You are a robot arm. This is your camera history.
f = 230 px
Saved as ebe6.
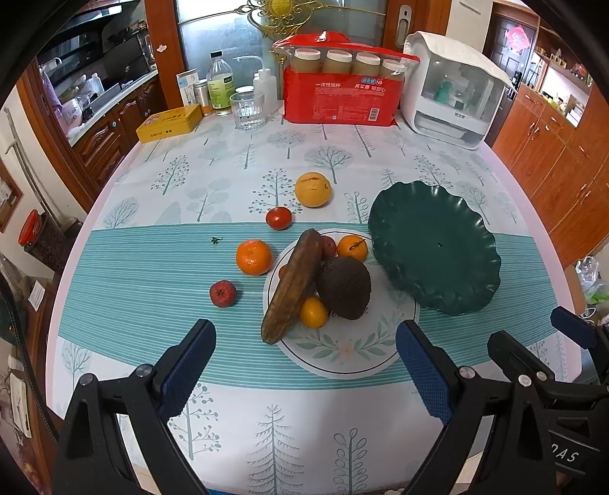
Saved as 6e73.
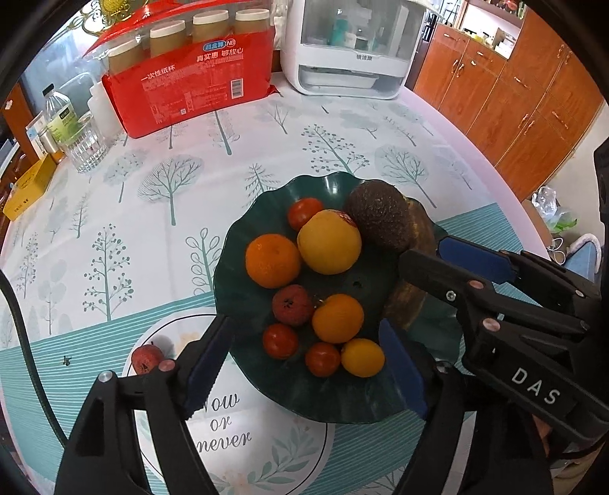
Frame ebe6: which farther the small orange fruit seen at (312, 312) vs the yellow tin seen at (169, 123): the yellow tin
